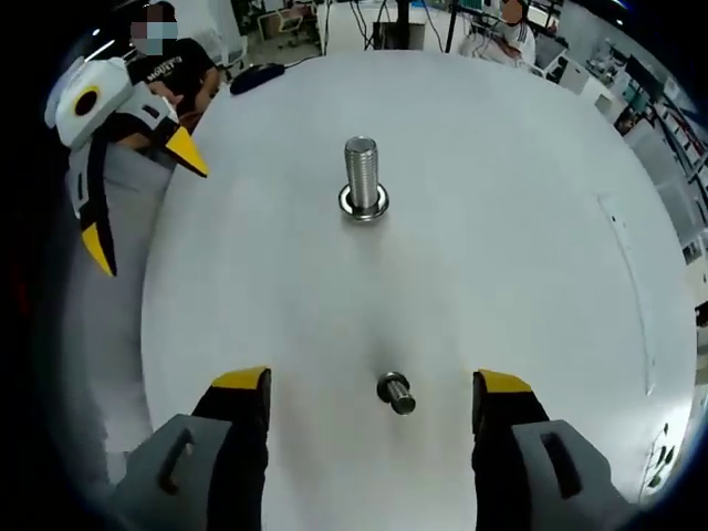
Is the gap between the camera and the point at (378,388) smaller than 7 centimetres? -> No
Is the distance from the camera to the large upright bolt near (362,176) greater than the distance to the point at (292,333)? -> No
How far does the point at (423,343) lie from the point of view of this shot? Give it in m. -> 0.144 metres
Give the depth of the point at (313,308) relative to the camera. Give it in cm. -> 15.6 centimetres
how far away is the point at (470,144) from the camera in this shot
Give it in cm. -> 20.6 centimetres
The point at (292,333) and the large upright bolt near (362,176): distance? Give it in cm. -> 11.1 centimetres
